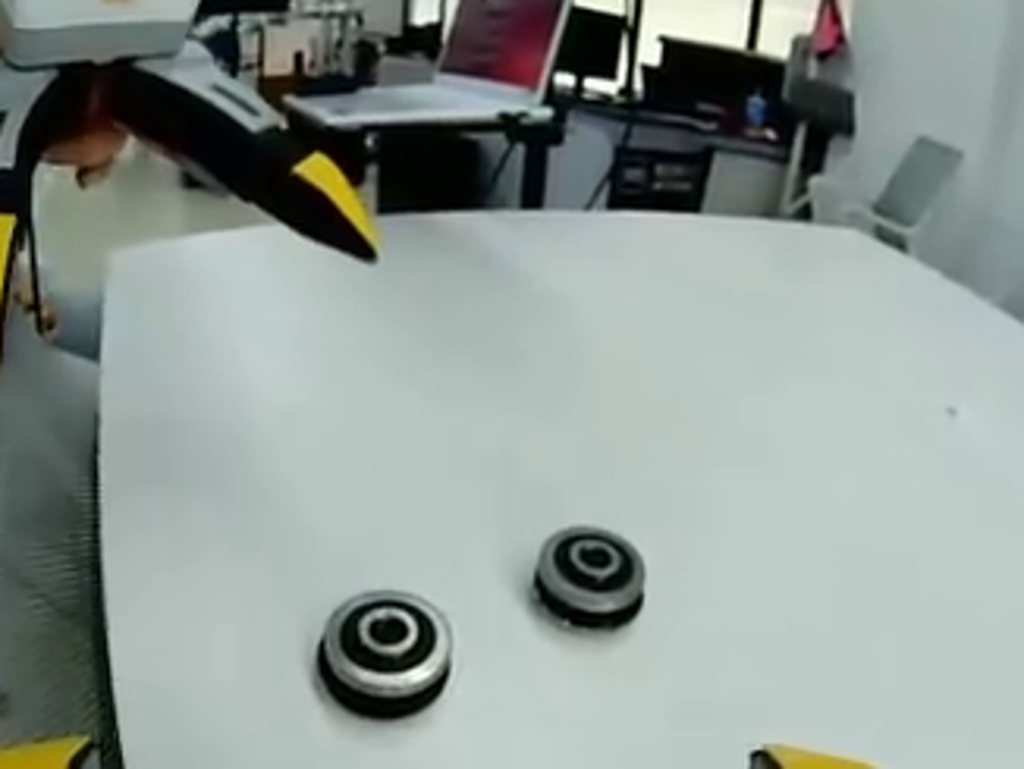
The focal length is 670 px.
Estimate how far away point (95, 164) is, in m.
0.26
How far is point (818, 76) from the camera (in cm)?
195.8
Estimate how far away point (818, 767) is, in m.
0.09
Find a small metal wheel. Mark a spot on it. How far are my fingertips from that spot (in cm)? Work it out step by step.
Where the fingertips would meet: at (443, 731), depth ~ 12.5 cm
Small metal wheel: at (387, 648), depth ~ 20.1 cm
Forward = object depth - fingertip depth = 20.1 - 12.5 = 7.6 cm
Right of the fingertips ~ -1.5 cm
Down from the fingertips ~ 0.7 cm
Distance = sqrt(forward**2 + right**2 + down**2) = sqrt(7.6**2 + (-1.5)**2 + 0.7**2) = 7.8 cm
